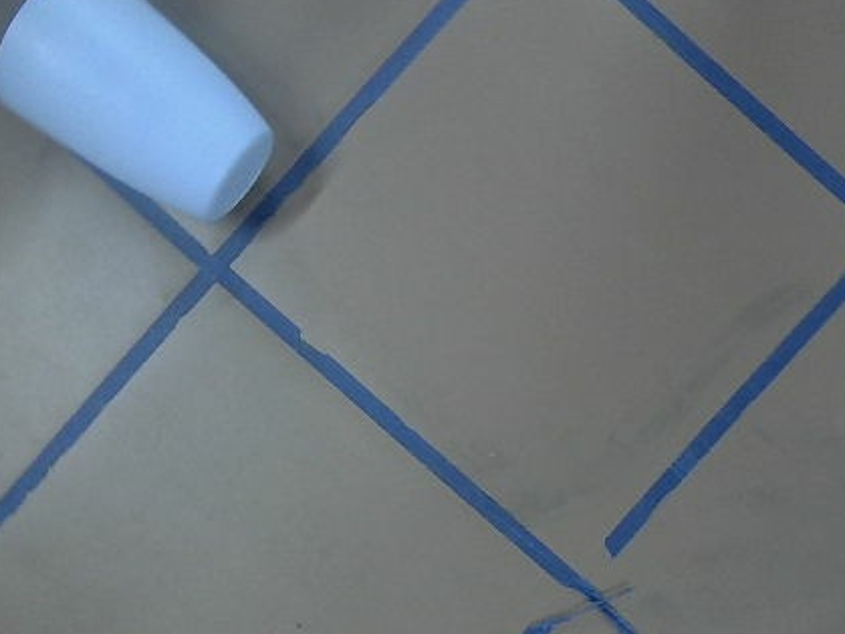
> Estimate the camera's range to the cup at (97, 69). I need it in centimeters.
I'd say 40.1 centimeters.
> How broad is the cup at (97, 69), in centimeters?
It's about 7.0 centimeters across.
